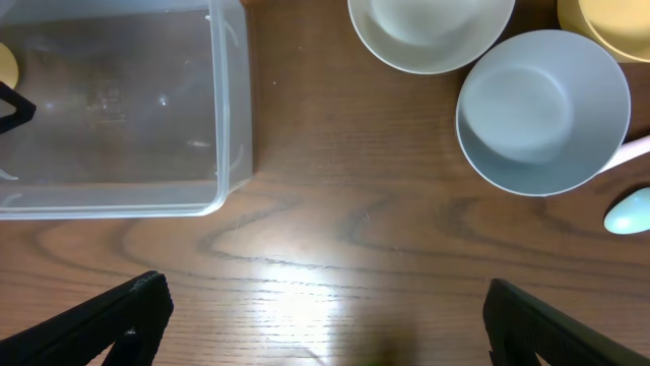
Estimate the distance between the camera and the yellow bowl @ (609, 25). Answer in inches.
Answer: ~10.5 in.
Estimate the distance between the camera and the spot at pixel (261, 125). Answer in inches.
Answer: ~12.1 in.
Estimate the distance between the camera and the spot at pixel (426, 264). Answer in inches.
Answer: ~12.0 in.
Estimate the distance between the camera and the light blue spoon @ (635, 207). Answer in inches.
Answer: ~10.7 in.
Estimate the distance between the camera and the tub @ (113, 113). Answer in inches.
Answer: ~12.5 in.
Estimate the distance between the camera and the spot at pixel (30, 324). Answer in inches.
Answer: ~14.1 in.
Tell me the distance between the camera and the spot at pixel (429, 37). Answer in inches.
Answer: ~11.1 in.
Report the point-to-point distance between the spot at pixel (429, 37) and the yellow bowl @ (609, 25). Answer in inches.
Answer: ~5.6 in.
